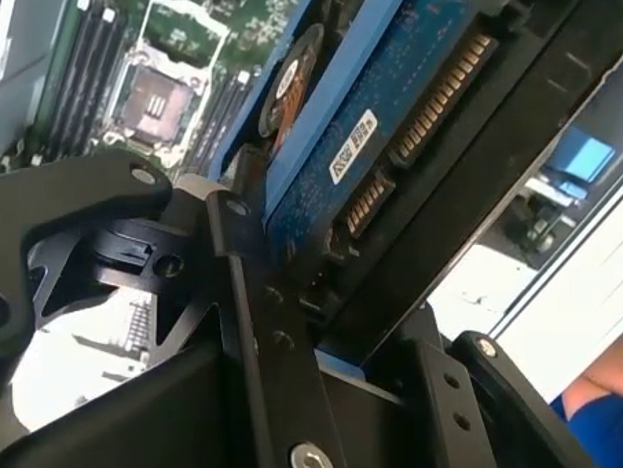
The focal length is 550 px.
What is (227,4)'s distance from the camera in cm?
43.5

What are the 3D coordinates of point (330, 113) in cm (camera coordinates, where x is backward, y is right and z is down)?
(-12.2, 0.4, -2.7)

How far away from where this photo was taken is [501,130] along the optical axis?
91 millimetres

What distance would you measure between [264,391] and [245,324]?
1.3cm

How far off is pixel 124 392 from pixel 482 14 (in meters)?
0.08

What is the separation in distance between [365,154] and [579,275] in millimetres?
547

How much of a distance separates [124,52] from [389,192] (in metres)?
0.41

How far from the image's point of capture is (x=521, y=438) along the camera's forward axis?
0.341 ft

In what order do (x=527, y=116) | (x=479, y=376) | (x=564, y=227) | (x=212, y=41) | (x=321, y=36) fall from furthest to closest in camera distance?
(x=212, y=41) > (x=564, y=227) > (x=321, y=36) > (x=479, y=376) > (x=527, y=116)

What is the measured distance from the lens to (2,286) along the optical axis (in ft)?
0.22

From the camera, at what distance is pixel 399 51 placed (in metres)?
0.11

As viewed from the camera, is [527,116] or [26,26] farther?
[26,26]

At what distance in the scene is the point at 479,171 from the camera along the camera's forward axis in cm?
9.4

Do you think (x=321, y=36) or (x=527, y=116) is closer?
(x=527, y=116)

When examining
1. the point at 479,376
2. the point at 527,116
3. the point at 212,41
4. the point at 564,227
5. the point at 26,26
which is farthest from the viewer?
the point at 212,41

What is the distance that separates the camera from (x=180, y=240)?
106mm

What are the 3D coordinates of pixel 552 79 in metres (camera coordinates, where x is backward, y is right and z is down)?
(-0.086, 0.038, -0.024)

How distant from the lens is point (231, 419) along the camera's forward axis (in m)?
0.07

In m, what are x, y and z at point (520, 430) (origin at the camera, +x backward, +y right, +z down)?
(-0.105, 0.039, 0.037)

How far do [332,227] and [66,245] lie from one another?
0.05 metres

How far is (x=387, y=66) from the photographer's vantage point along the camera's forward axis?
110 millimetres

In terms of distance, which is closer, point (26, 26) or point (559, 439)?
point (559, 439)

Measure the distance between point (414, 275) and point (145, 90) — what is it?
0.42 meters
